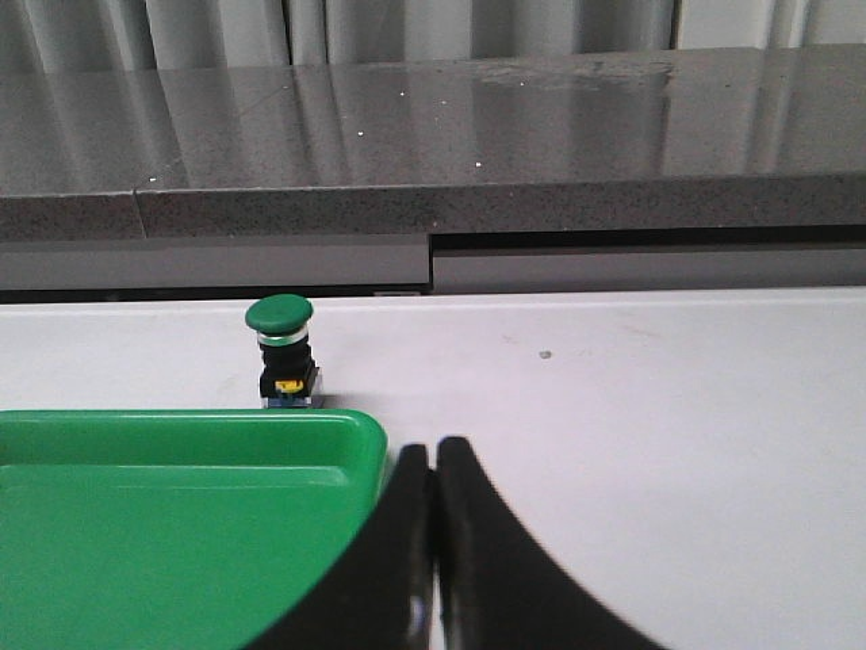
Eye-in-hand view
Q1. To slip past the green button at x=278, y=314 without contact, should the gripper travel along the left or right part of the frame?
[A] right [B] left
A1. [A]

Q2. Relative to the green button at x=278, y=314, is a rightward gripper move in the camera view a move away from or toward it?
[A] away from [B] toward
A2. [A]

